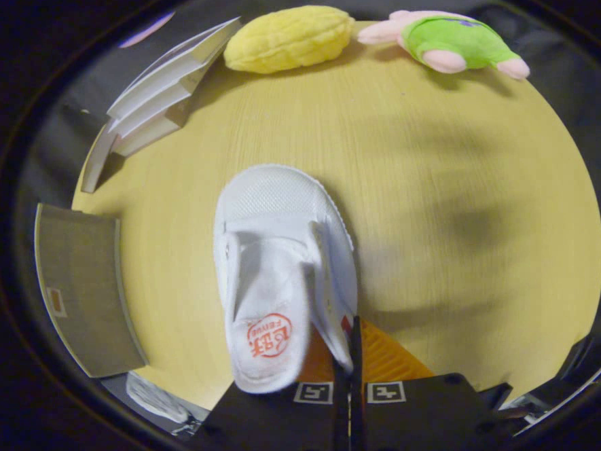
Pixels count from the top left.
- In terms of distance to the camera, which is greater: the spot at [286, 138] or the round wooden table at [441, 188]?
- the spot at [286, 138]
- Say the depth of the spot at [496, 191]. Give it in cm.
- 12.4 cm
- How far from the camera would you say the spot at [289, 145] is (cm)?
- 18.6 cm
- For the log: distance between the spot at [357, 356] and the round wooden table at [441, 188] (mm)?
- 142 mm
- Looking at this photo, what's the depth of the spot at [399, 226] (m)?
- 0.143 m
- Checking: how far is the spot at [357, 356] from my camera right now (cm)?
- 8.8 cm
